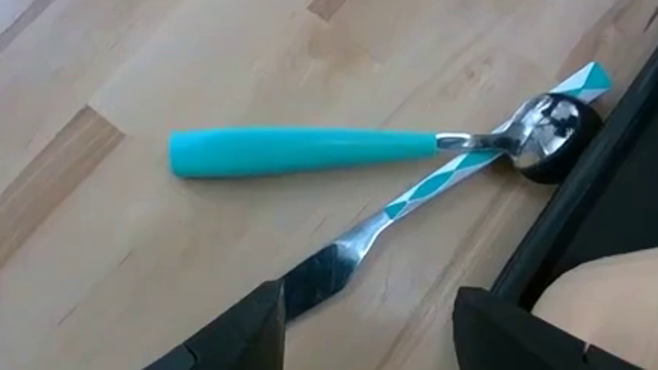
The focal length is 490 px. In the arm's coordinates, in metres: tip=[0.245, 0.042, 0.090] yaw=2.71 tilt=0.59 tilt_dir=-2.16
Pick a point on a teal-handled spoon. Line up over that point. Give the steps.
Teal-handled spoon: pixel (308, 151)
Spot straight below the gripper: (326, 317)
Error right in the image: about -0.009 m
Error up in the image: about 0.066 m
Image right, in the arm's axes = (cos(yaw), sin(yaw)) = (cos(2.71), sin(2.71)) = (-0.908, 0.418)
Image up, in the arm's axes = (-sin(yaw), cos(yaw)) = (-0.418, -0.908)
Move = error right * image right + error up * image up = -0.009 * (-0.908, 0.418) + 0.066 * (-0.418, -0.908) = (-0.019, -0.064) m
Goal = tip + move = (0.245, 0.042) + (-0.019, -0.064) = (0.226, -0.022) m
Distance to move = sqrt((-0.019)^2 + (-0.064)^2) = 0.067 m
Lined up before the move (within 0.02 m)? 0.067 >= 0.02, so no
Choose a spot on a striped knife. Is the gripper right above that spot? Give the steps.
Striped knife: pixel (329, 269)
Spot straight below the gripper: (326, 317)
Error right in the image: about 0.001 m
Error up in the image: about 0.019 m
Image right, in the arm's axes = (cos(yaw), sin(yaw)) = (cos(2.71), sin(2.71)) = (-0.908, 0.418)
Image up, in the arm's axes = (-sin(yaw), cos(yaw)) = (-0.418, -0.908)
Move = error right * image right + error up * image up = 0.001 * (-0.908, 0.418) + 0.019 * (-0.418, -0.908) = (-0.009, -0.017) m
Goal = tip + move = (0.245, 0.042) + (-0.009, -0.017) = (0.236, 0.025) m
Distance to move = sqrt((-0.009)^2 + (-0.017)^2) = 0.019 m
Lined up (within 0.02 m)? 0.019 < 0.02, so yes
